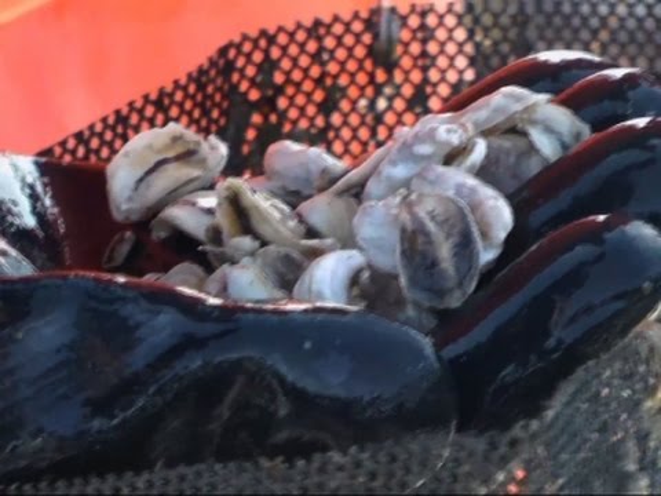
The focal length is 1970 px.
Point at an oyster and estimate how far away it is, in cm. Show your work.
Position in the image: (517, 135)
Endpoints: (448, 161), (579, 117)
Size in the image = √((579 - 448)² + (161 - 117)²) = 138 px
Real size ≈ 4.2 cm
Distance = focal length · real size / size in the image = 1970 · 4.2 / 138 = 60.0 cm
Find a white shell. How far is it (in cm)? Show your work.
Position in the image: (161, 170)
Endpoints: (108, 196), (221, 141)
Size in the image = √((221 - 108)² + (196 - 141)²) = 126 px
Real size ≈ 4.3 cm
Distance = focal length · real size / size in the image = 1970 · 4.3 / 126 = 67.2 cm
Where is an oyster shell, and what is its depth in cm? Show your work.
Position in the image: (263, 219)
Endpoints: (219, 197), (336, 248)
Size in the image = √((336 - 219)² + (248 - 197)²) = 128 px
Real size ≈ 4.0 cm
Distance = focal length · real size / size in the image = 1970 · 4.0 / 128 = 61.6 cm
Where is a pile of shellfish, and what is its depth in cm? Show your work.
Position in the image: (346, 210)
Endpoints: (110, 247), (590, 131)
Size in the image = √((590 - 110)² + (247 - 131)²) = 494 px
Real size ≈ 14.9 cm
Distance = focal length · real size / size in the image = 1970 · 14.9 / 494 = 59.4 cm
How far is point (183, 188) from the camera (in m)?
0.67
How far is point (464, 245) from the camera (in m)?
0.54
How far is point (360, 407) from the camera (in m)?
0.52
